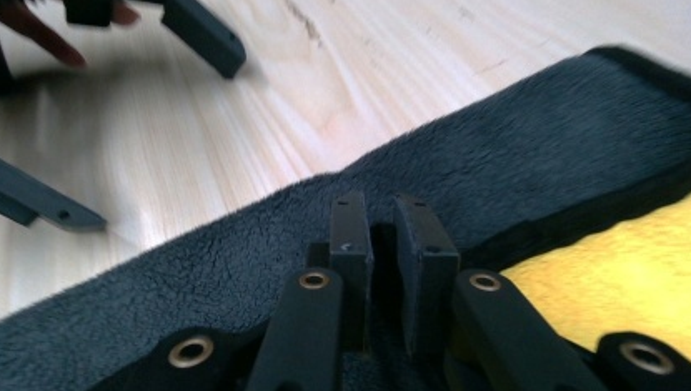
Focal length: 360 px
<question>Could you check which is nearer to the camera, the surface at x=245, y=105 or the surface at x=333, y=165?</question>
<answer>The surface at x=333, y=165 is in front.</answer>
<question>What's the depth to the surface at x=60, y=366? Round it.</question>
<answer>It's roughly 4 in from the lens.</answer>
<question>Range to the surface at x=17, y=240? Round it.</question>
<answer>6 in or so.</answer>
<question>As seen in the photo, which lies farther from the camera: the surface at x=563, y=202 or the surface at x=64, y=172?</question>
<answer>It's the surface at x=64, y=172.</answer>
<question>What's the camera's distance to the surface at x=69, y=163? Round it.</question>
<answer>Roughly 6 in.</answer>
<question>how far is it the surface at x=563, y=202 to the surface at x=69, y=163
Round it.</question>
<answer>Roughly 8 in in a straight line.</answer>
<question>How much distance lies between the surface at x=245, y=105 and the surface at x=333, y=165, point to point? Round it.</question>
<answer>Straight line: 2 in.</answer>
